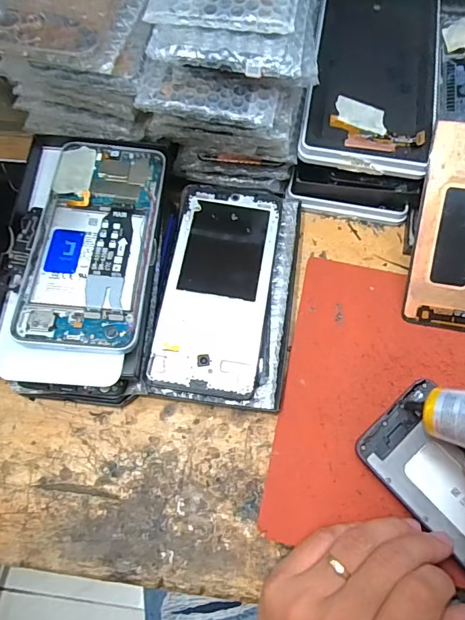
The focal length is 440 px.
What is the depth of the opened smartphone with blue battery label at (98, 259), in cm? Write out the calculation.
Edge pixels: (107, 144), (72, 347)
Real size ≈ 13.8 cm
Size in the image = √((107 − 72)² + (347 − 144)²) = 206 px
Distance from the camera = focal length × real size / size in the image = 440 × 13.8 / 206 = 29.5 cm
